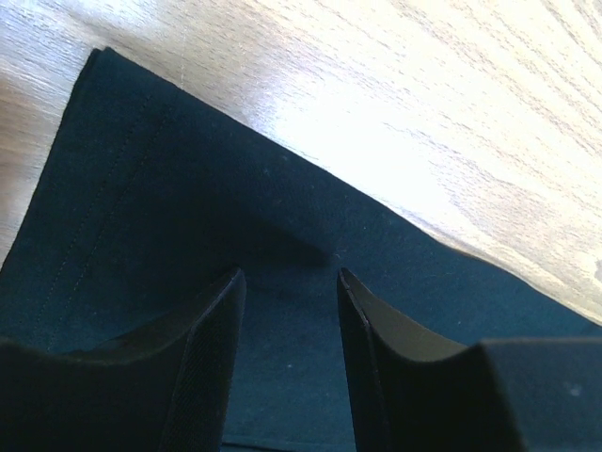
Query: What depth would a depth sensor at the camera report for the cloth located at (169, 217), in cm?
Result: 13.3 centimetres
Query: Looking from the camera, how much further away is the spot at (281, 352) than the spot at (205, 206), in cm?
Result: 4.0 centimetres
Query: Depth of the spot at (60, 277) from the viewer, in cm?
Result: 12.9 centimetres
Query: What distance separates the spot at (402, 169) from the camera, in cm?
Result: 16.0 centimetres
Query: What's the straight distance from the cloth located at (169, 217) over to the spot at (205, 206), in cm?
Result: 1.3 centimetres
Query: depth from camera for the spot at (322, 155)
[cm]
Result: 14.5 centimetres
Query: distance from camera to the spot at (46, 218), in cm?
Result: 12.0 centimetres
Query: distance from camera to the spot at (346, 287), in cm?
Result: 12.4 centimetres
